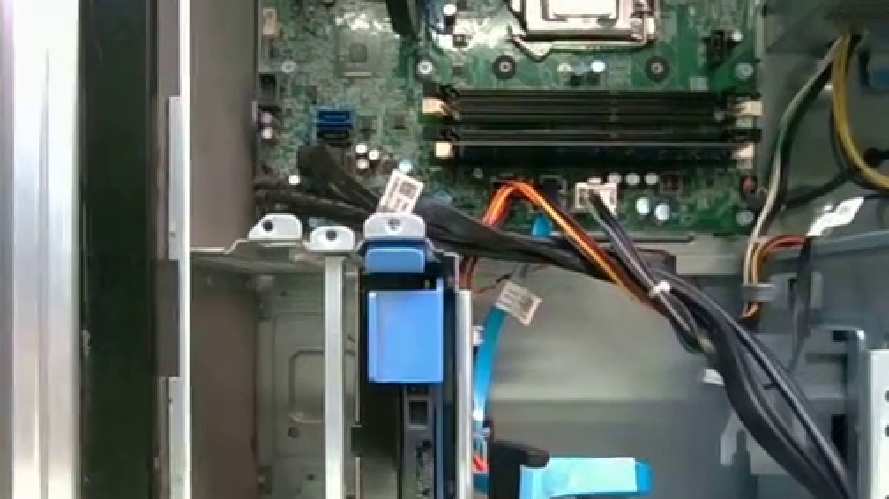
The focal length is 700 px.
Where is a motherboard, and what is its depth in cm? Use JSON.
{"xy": [471, 36], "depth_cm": 34.2}
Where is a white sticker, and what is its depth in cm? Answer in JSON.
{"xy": [519, 302], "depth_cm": 30.8}
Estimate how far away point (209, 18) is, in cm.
26.8
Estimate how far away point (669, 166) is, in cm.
34.3
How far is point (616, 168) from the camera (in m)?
0.342
